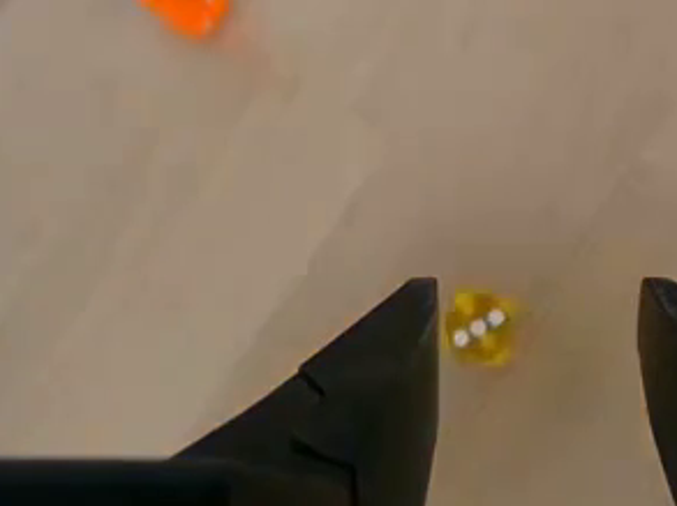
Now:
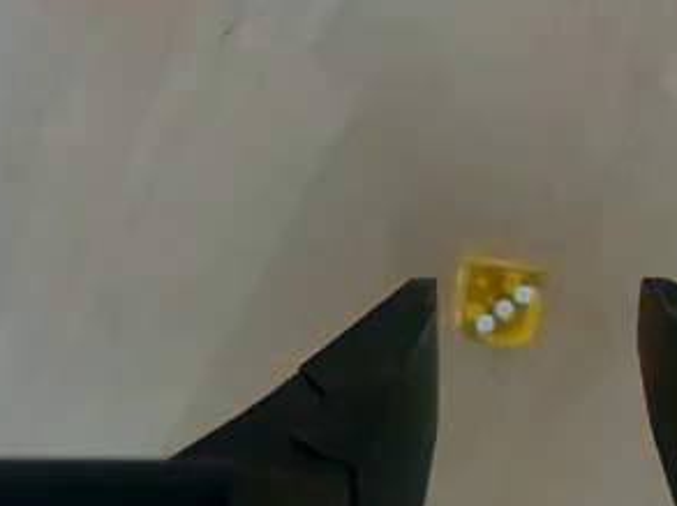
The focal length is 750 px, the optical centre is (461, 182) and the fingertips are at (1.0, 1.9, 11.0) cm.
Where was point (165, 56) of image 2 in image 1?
[236, 110]
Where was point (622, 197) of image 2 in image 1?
[595, 247]
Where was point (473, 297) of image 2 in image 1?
[453, 320]
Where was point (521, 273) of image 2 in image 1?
[504, 306]
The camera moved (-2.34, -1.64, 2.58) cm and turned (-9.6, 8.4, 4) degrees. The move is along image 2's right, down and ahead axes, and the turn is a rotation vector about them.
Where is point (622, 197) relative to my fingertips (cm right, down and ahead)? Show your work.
Same point in image 1: (595, 247)
Lens distortion: small
With the camera's turn undone = (595, 247) rotated by (9.6, -8.4, -4) degrees = (483, 115)
Shift in x = 483 - 622 = -139 px
Pixels from centre = 483 - 461 = 22 px
Depth = (focal length × move right - pixels from centre × move ahead) / shift = (750 × (-2.34) - 22 × 2.58) / (-139) = (-1755 - 56.76) / (-139) = -1811.76 / (-139) = 13.0 cm
Right of the camera = (x - centre x) × depth / focal length = (622 - 461) × 13.0 / 750 = 2.8 cm
Down from the camera = (y - centre y) × depth / focal length = (197 - 182) × 13.0 / 750 = 0.3 cm
From the fingertips = (right, down, depth) - fingertips = (2.8, 0.3, 13.0) - (1.0, 1.9, 11.0) = (1.8, -1.6, 2.0) cm
Would closing now pinch that exact spot? no
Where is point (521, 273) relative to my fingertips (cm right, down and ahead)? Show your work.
Same point in image 1: (504, 306)
Lens distortion: small
With the camera's turn undone = (504, 306) rotated by (9.6, -8.4, -4) degrees = (398, 180)
Shift in x = 398 - 521 = -123 px
Pixels from centre = 398 - 461 = -63 px
Depth = (focal length × move right - pixels from centre × move ahead) / shift = (750 × (-2.34) - (-63) × 2.58) / (-123) = (-1755 - (-162.54)) / (-123) = -1592.46 / (-123) = 12.9 cm
Right of the camera = (x - centre x) × depth / focal length = (521 - 461) × 12.9 / 750 = 1.0 cm
Down from the camera = (y - centre y) × depth / focal length = (273 - 182) × 12.9 / 750 = 1.6 cm
From the fingertips = (right, down, depth) - fingertips = (1.0, 1.6, 12.9) - (1.0, 1.9, 11.0) = (0.0, -0.3, 1.9) cm
Would closing now pinch that exact spot? no
